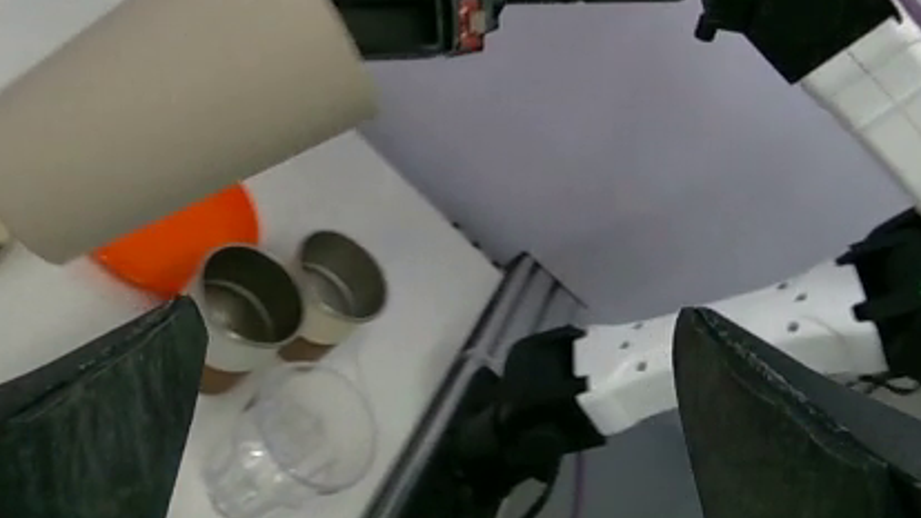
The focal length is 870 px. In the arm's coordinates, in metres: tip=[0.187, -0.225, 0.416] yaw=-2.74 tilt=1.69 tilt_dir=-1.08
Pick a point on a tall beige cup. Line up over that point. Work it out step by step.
Tall beige cup: at (221, 72)
Going straight down, the gripper lands: below the picture
Gap right in the picture: about -0.035 m
Gap up in the picture: about 0.145 m
Picture right, in the arm's axes = (cos(yaw), sin(yaw)) = (cos(-2.74), sin(-2.74)) = (-0.920, -0.391)
Picture up, in the arm's axes = (-sin(yaw), cos(yaw)) = (0.391, -0.920)
Move = gap right * picture right + gap up * picture up = -0.035 * (-0.920, -0.391) + 0.145 * (0.391, -0.920) = (0.089, -0.120) m
Target = tip + move = (0.187, -0.225) + (0.089, -0.120) = (0.276, -0.345) m
Distance to move = sqrt(0.089^2 + (-0.120)^2) = 0.149 m
Lined up before moving (within 0.02 m)? 0.149 >= 0.02, so no
